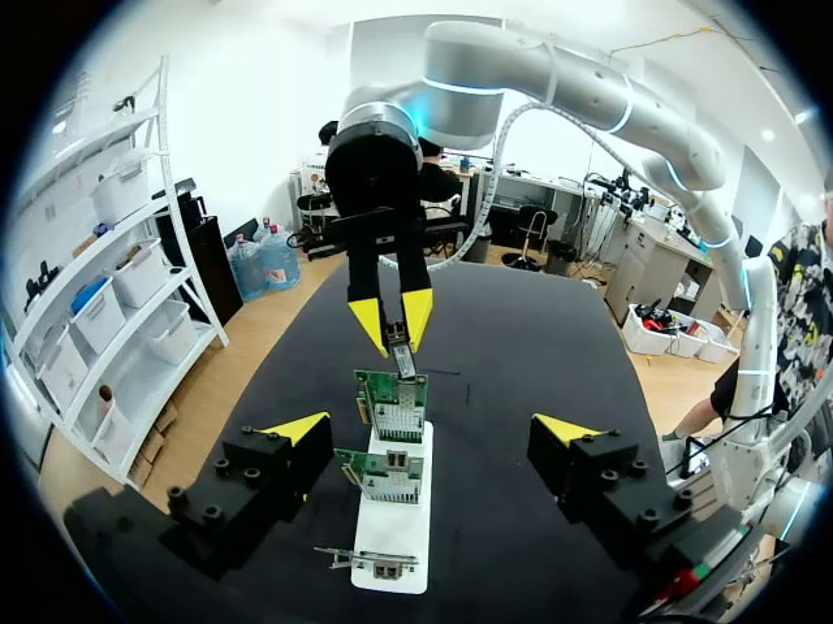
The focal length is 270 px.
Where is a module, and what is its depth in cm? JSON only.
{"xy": [392, 402], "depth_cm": 25.1}
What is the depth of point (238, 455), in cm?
6.2
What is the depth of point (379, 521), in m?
0.24
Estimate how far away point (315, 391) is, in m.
0.38
